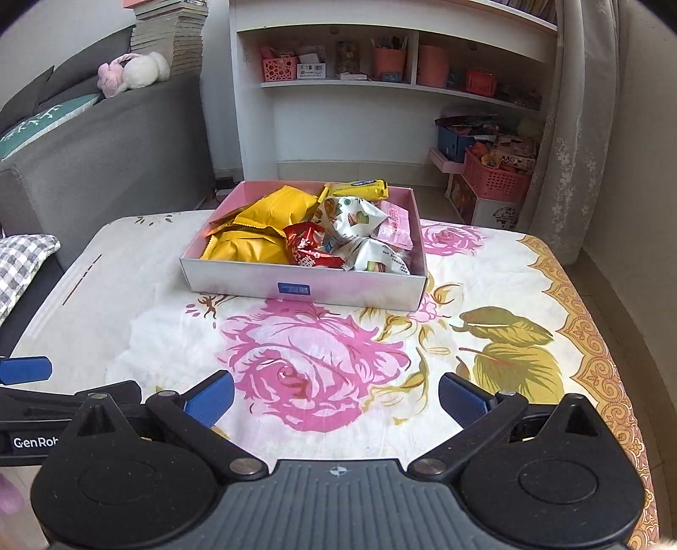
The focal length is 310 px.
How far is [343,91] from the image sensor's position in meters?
0.976

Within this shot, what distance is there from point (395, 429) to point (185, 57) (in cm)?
113.6

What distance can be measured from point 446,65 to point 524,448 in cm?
109.3

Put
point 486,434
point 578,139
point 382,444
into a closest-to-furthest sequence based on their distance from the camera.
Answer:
point 486,434
point 382,444
point 578,139

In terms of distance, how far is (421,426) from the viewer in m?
0.226

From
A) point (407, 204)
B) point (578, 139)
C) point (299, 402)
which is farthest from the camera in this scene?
point (578, 139)

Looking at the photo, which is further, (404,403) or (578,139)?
(578,139)

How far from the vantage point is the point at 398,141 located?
1.124 metres

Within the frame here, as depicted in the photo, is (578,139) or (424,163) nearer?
(578,139)

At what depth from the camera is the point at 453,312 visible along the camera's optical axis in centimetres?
31.2

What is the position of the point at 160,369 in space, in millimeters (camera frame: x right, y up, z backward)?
(-170, -67, -257)

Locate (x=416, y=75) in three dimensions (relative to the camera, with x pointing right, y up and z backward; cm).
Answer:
(23.7, 69.9, -78.1)

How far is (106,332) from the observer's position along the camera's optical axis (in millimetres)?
284

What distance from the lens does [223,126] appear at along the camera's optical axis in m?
1.002

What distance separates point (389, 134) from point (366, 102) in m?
0.162

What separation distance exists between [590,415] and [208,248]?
14.17 inches

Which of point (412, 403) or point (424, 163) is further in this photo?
point (424, 163)

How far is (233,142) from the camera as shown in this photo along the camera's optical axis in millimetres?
1059

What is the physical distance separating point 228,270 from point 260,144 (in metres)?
0.781

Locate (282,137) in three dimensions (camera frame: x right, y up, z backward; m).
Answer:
(-0.227, 0.637, -1.106)

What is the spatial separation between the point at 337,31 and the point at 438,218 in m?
0.778

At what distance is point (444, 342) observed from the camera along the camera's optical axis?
28.5cm

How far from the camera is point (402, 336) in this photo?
28.9cm
